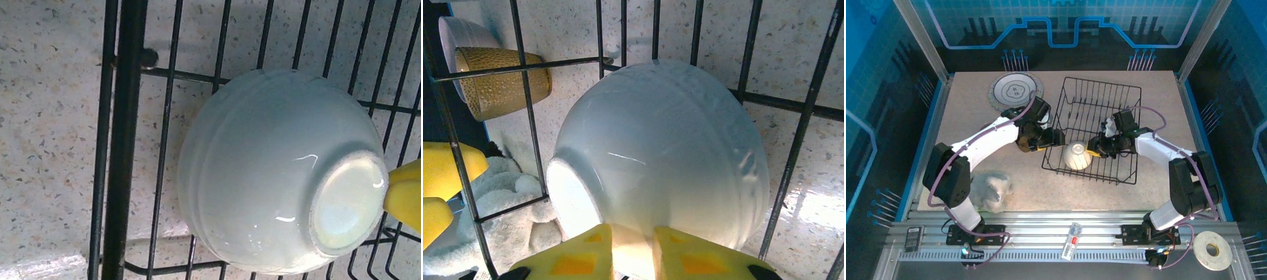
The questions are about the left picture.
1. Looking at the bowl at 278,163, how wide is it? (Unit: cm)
9.6
